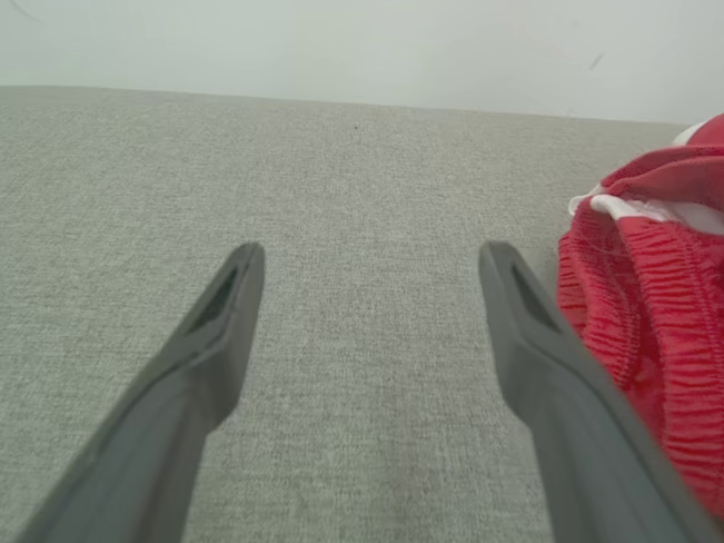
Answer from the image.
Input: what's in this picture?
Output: A wrist-camera view of two dark gripper fingers over a grey textured surface, with a bunched-up piece of fabric at the right edge.
Input: Would you say the point seen at 687,344 sits under 90 millimetres away from the camera? Return a boolean.
Output: false
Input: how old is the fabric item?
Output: Can't tell from a photo.
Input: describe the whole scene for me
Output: Two blurry dark gripper fingers reach in from the bottom, open and with nothing between them. Below them is a mostly bare grey woven-looking surface, with a plain pale area behind it. Some crumpled red and white cloth sits on the right, partly cut off by the frame.
Input: How far from the camera would you say the surface at 384,540 is?
Output: 149 millimetres
